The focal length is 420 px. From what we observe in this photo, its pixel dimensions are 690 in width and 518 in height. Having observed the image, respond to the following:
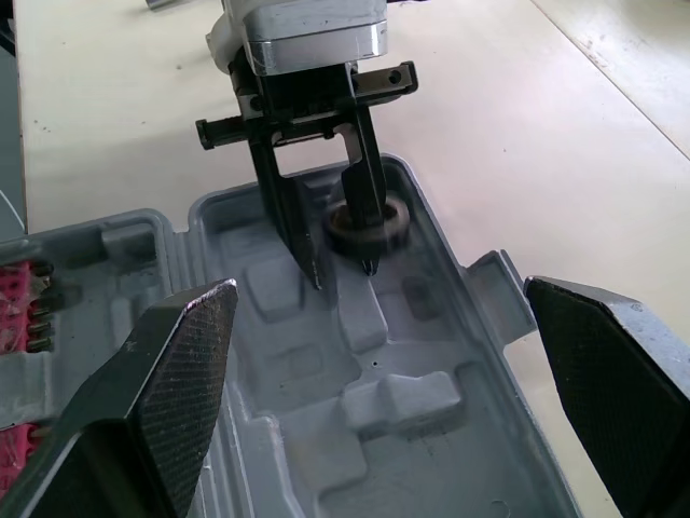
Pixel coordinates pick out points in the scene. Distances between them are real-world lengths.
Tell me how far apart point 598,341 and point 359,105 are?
141 mm

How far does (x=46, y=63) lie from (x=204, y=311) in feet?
1.056

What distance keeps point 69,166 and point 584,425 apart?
28.8cm

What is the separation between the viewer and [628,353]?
66 millimetres

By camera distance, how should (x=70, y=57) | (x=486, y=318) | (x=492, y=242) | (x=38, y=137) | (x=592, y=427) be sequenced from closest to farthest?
(x=592, y=427)
(x=486, y=318)
(x=492, y=242)
(x=38, y=137)
(x=70, y=57)

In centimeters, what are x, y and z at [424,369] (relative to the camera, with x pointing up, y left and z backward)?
(-4.8, -3.6, -19.0)

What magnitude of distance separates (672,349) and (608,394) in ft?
0.042

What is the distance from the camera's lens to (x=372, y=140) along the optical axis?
19.2 cm

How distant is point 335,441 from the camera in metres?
0.178

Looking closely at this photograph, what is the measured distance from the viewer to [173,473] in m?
0.065

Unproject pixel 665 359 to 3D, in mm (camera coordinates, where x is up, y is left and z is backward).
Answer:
(-14, -47, -62)

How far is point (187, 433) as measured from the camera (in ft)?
0.231

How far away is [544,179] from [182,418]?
0.826 feet

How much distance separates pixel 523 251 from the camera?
23.1 centimetres

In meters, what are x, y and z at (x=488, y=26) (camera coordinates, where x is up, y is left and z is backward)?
(0.189, -0.116, -0.336)

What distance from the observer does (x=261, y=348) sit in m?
0.198

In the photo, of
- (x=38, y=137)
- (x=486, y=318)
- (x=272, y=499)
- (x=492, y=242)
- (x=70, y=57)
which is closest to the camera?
(x=272, y=499)

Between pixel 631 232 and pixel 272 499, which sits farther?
pixel 631 232

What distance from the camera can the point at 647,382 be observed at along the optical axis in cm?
6.2

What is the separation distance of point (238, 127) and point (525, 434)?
0.181 m

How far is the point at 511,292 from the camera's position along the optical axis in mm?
187

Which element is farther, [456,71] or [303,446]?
[456,71]
